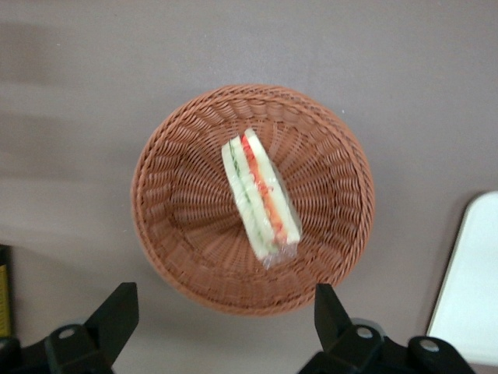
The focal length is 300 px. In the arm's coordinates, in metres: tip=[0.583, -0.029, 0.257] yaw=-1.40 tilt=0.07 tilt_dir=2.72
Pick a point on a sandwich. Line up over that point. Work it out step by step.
Sandwich: pixel (259, 195)
Where the gripper would land: (244, 209)
Offset right in the image ≈ 0.016 m
Offset up in the image ≈ 0.014 m
Image right, in the arm's axes = (cos(yaw), sin(yaw)) = (cos(-1.40), sin(-1.40)) = (0.170, -0.985)
Image up, in the arm's axes = (-sin(yaw), cos(yaw)) = (0.985, 0.170)
Move = offset right * image right + offset up * image up = 0.016 * (0.170, -0.985) + 0.014 * (0.985, 0.170) = (0.017, -0.013) m
Goal = tip + move = (0.583, -0.029) + (0.017, -0.013) = (0.600, -0.042) m
Length of the move = sqrt(0.017^2 + (-0.013)^2) = 0.021 m
Already lined up (within 0.02 m)? 0.021 >= 0.02, so no
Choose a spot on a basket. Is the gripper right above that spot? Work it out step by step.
Basket: pixel (180, 203)
Where the gripper would land: (244, 209)
Offset right in the image ≈ -0.093 m
Offset up in the image ≈ -0.020 m
Image right, in the arm's axes = (cos(yaw), sin(yaw)) = (cos(-1.40), sin(-1.40)) = (0.170, -0.985)
Image up, in the arm's axes = (-sin(yaw), cos(yaw)) = (0.985, 0.170)
Move = offset right * image right + offset up * image up = -0.093 * (0.170, -0.985) + (-0.020) * (0.985, 0.170) = (-0.036, 0.088) m
Goal = tip + move = (0.583, -0.029) + (-0.036, 0.088) = (0.547, 0.059) m
Length of the move = sqrt((-0.036)^2 + 0.088^2) = 0.095 m
Lined up (within 0.02 m)? 0.095 >= 0.02, so no
